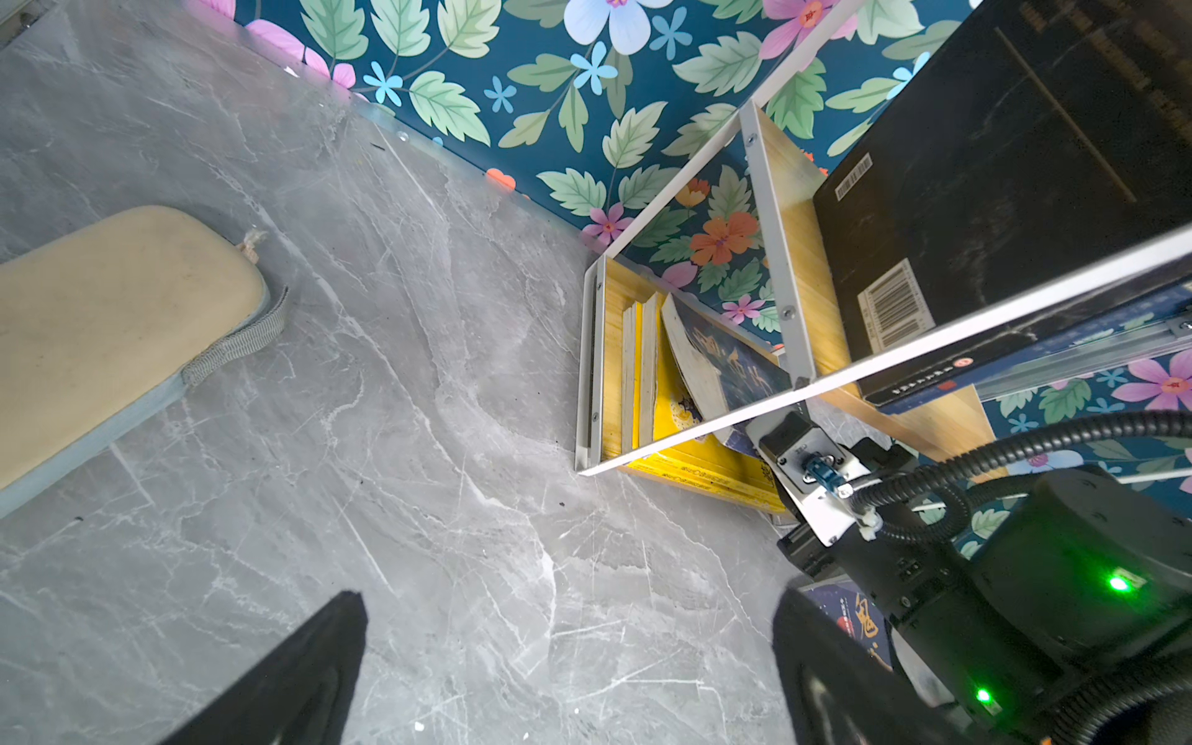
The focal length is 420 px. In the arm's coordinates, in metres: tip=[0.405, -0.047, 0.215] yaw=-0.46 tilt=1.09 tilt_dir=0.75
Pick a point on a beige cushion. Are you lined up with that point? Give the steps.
Beige cushion: at (117, 309)
Spot straight below the gripper: (372, 628)
Error right in the image ≈ -0.144 m
Error up in the image ≈ 0.118 m
Image right, in the arm's axes = (cos(yaw), sin(yaw)) = (cos(-0.46), sin(-0.46)) = (0.896, -0.444)
Image up, in the arm's axes = (-sin(yaw), cos(yaw)) = (0.444, 0.896)
Move = error right · image right + error up · image up = -0.144 · (0.896, -0.444) + 0.118 · (0.444, 0.896) = (-0.077, 0.170) m
Goal = tip + move = (0.405, -0.047) + (-0.077, 0.170) = (0.328, 0.123) m
Distance to move = √((-0.077)² + 0.170²) = 0.187 m
Lined up (within 0.02 m)? 0.187 ≥ 0.02, so no
